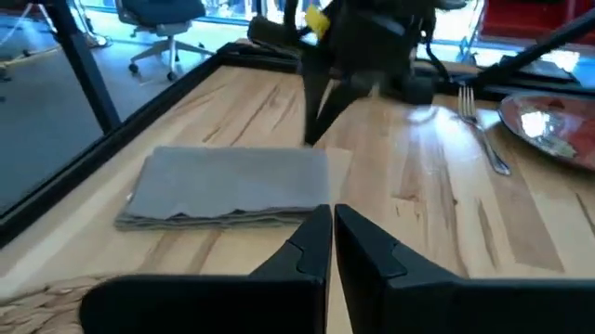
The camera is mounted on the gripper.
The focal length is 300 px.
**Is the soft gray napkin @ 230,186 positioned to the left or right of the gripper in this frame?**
left

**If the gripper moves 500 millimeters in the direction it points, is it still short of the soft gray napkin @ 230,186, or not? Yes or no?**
no

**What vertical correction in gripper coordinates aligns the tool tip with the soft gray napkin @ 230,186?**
91 millimeters down

